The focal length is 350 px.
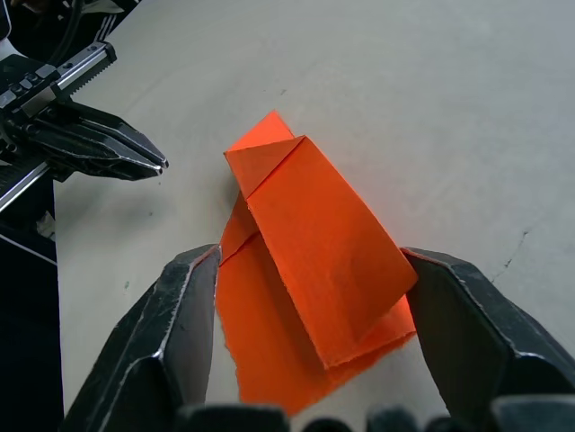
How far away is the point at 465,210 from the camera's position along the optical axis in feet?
0.414

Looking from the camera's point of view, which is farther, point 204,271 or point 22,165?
point 22,165

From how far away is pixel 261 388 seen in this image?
0.124 m

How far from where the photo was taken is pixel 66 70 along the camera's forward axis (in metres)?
0.193

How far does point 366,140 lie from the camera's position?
16.6 cm

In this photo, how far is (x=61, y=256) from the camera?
0.785 ft

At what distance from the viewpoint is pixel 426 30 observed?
0.181 m

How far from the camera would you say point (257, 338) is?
0.133 metres

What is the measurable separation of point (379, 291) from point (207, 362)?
0.155 ft

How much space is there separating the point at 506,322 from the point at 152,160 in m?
0.170

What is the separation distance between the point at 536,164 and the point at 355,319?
0.283 feet

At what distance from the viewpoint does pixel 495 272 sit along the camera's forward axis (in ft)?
0.363

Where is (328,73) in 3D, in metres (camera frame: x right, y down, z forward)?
(0.024, -0.083, 0.207)

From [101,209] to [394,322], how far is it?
217 mm

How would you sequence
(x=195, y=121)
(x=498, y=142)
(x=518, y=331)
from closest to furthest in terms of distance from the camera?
(x=518, y=331) → (x=498, y=142) → (x=195, y=121)

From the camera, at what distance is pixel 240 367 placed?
0.130 m

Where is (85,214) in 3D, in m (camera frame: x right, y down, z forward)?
(-0.145, 0.001, 0.251)

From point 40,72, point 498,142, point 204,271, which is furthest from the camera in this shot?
point 40,72

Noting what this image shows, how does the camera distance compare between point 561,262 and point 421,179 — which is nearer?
point 561,262

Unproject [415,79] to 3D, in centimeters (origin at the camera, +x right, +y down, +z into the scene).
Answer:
(6.2, -6.5, 16.9)

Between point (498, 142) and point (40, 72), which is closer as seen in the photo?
point (498, 142)

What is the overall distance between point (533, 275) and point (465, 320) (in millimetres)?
54
